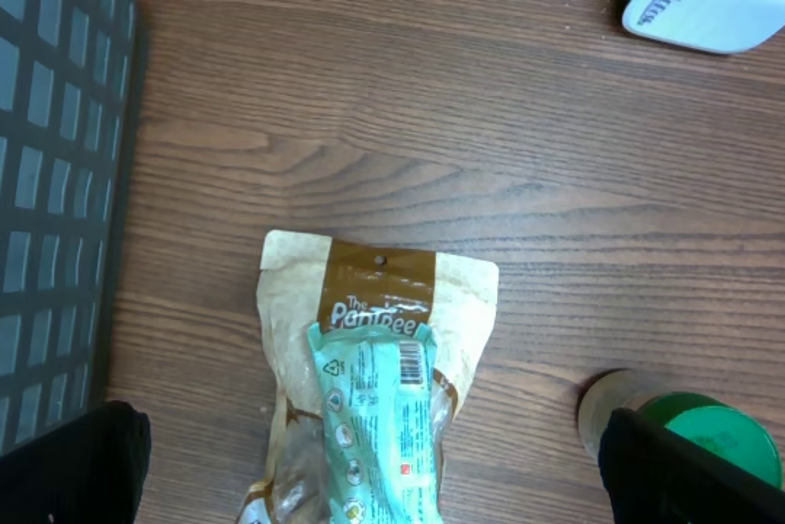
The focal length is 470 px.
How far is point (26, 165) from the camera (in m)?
0.196
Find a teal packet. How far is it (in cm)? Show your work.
Position in the image: (375, 361)
Edge pixels: (323, 425), (431, 421)
Size in pixels = √((431 − 323)² + (425 − 421)²) = 108 px
Actual size ≈ 6.1 cm
Depth = focal length × actual size / size in pixels = 470 × 6.1 / 108 = 26.5 cm
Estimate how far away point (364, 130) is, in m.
0.317
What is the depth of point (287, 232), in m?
0.309
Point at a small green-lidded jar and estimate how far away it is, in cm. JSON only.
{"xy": [695, 415], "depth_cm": 22.7}
